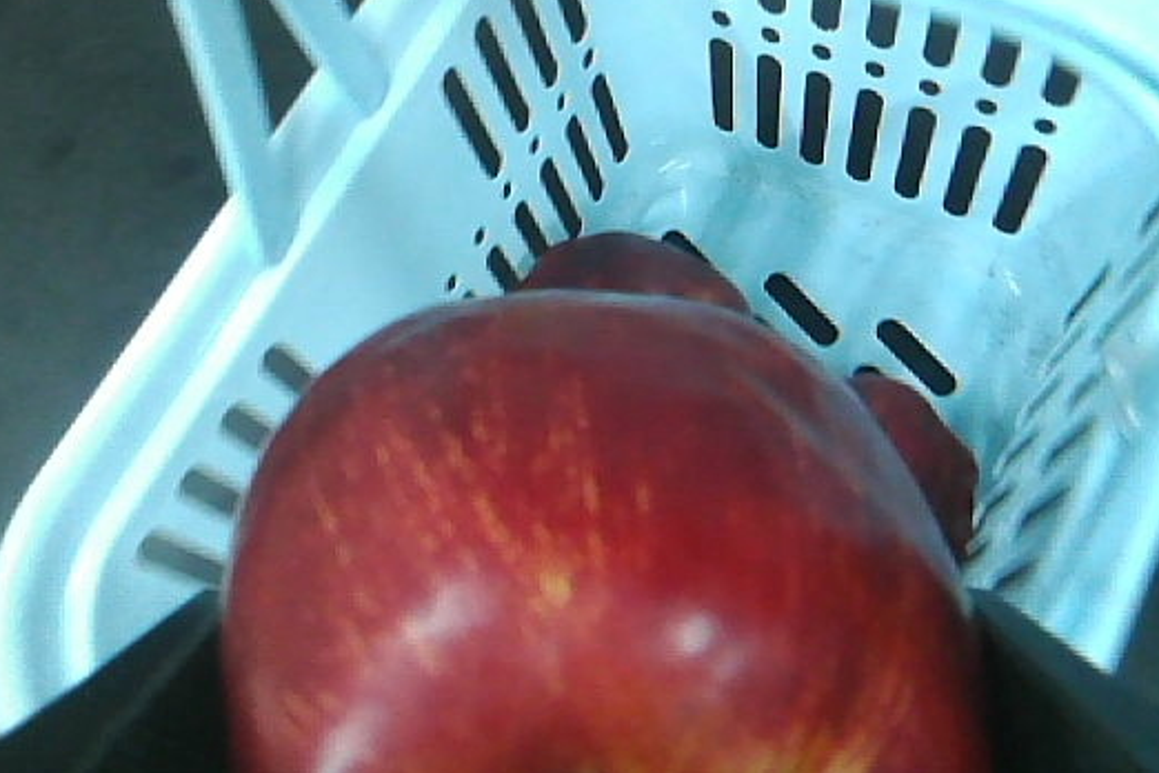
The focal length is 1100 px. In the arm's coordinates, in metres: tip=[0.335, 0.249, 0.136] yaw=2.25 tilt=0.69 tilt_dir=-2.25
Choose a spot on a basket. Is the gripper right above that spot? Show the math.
Basket: at (991, 169)
Where the gripper would land: (595, 678)
Error right in the picture ≈ 0.091 m
Error up in the picture ≈ 0.158 m
Picture right, in the arm's axes = (cos(yaw), sin(yaw)) = (cos(2.25), sin(2.25)) = (-0.628, 0.778)
Picture up, in the arm's axes = (-sin(yaw), cos(yaw)) = (-0.778, -0.628)
Move = error right × picture right + error up × picture up = 0.091 × (-0.628, 0.778) + 0.158 × (-0.778, -0.628) = (-0.180, -0.028) m
Goal = tip + move = (0.335, 0.249) + (-0.180, -0.028) = (0.155, 0.221) m
Distance to move = √((-0.180)² + (-0.028)²) = 0.182 m
Lined up (within 0.02 m)? 0.182 ≥ 0.02, so no
